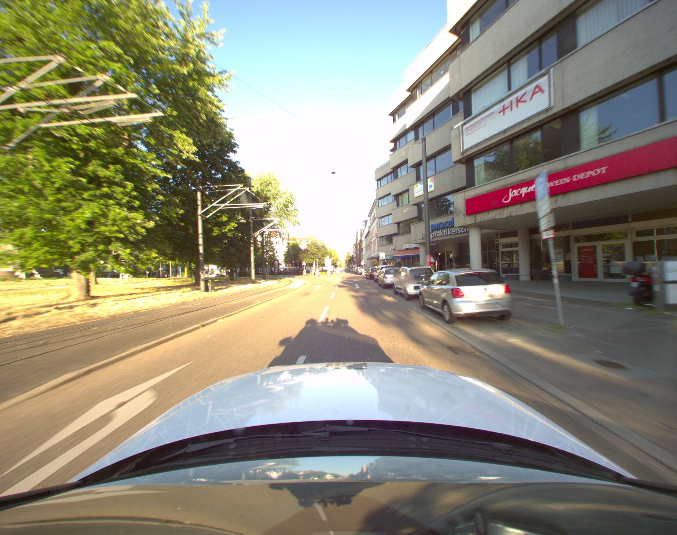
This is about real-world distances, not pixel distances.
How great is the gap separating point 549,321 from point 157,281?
3397 cm

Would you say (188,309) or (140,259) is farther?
(140,259)

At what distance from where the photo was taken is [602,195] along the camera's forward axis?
30.6 ft

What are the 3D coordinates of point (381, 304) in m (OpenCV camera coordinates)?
(1.61, 1.62, 10.73)

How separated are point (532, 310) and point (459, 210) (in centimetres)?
869

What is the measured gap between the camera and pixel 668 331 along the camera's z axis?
16.0ft

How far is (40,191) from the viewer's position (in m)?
10.3

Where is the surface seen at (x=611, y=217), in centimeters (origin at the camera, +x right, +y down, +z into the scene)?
(1433, -257, 1351)

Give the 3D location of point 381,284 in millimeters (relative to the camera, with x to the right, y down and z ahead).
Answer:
(2799, 1292, 18421)

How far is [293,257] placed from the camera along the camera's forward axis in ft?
256

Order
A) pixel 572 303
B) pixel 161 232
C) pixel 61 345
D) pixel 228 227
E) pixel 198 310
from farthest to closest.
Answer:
pixel 228 227, pixel 161 232, pixel 198 310, pixel 572 303, pixel 61 345

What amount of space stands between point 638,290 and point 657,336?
3.08 metres

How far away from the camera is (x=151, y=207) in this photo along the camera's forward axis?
1428cm

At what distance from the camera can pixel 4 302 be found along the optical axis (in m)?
11.8

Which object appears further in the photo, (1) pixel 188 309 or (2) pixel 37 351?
(1) pixel 188 309

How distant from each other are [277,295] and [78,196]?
9492mm

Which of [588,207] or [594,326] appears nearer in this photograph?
[594,326]

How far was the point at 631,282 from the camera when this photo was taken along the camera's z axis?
271 inches

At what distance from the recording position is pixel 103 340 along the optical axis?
577 centimetres

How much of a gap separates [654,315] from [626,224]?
10397 millimetres

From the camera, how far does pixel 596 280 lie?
14.1 m

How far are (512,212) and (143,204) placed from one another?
60.7 feet

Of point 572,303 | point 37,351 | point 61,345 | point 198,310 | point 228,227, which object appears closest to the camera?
point 37,351
